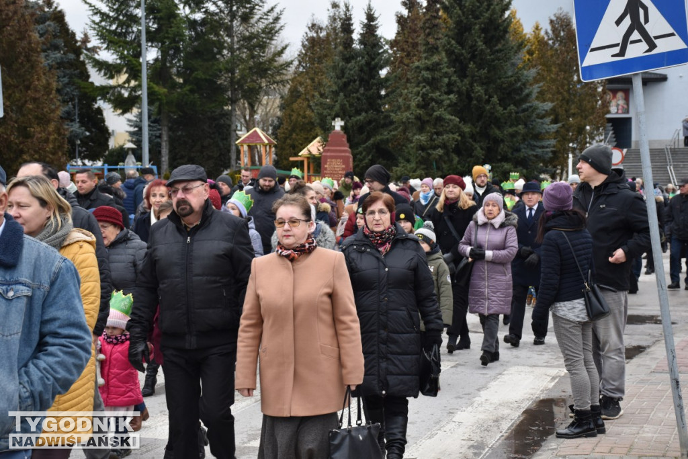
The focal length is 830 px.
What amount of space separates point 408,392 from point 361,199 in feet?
14.3

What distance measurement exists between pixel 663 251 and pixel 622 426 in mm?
18935

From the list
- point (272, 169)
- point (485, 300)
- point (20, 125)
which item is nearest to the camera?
point (485, 300)

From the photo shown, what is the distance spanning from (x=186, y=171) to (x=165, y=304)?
92cm

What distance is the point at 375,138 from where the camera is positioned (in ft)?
136

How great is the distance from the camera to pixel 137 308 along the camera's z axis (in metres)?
5.64

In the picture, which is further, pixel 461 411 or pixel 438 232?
pixel 438 232

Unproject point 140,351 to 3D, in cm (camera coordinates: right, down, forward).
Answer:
(-140, 84, 569)

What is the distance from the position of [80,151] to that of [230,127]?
10.2 meters

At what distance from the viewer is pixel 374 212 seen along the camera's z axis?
593 centimetres

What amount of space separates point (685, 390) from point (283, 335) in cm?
475

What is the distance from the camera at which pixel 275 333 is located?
15.2ft

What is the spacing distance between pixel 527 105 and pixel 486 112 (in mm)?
2184

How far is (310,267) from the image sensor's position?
4.72m

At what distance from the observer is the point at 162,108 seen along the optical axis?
169 ft

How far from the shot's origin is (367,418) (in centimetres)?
599

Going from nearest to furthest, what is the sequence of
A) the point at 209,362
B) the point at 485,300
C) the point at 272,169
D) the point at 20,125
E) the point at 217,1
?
1. the point at 209,362
2. the point at 485,300
3. the point at 272,169
4. the point at 20,125
5. the point at 217,1

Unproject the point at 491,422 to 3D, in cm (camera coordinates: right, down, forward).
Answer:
(130, 169, 731)

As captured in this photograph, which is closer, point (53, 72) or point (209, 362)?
point (209, 362)

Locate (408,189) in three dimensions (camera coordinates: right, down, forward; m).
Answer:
(1.37, -0.86, 17.73)

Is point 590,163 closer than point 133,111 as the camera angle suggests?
Yes

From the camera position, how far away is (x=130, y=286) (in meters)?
7.03

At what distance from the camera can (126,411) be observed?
6340 mm
